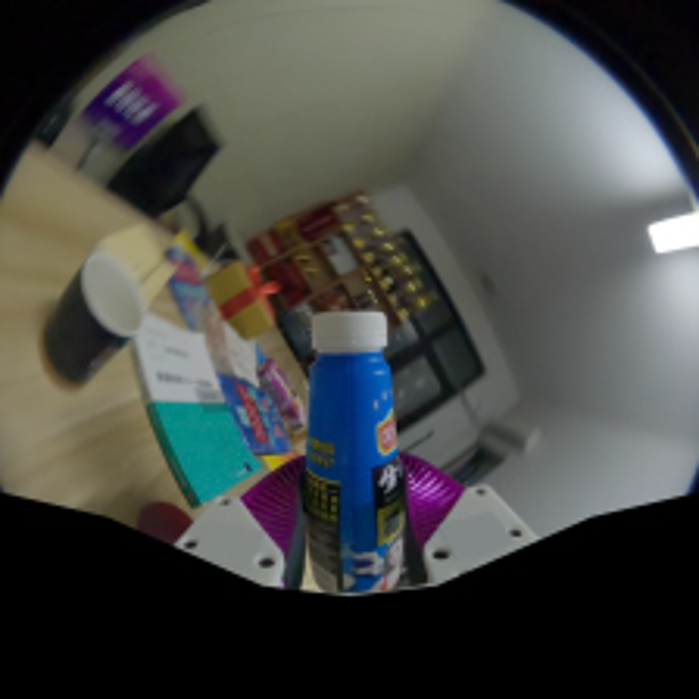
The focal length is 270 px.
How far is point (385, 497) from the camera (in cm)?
10.4
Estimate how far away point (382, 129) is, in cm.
187.6
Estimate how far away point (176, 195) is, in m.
1.087
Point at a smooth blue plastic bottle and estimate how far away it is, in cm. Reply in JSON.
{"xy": [351, 438], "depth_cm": 10.2}
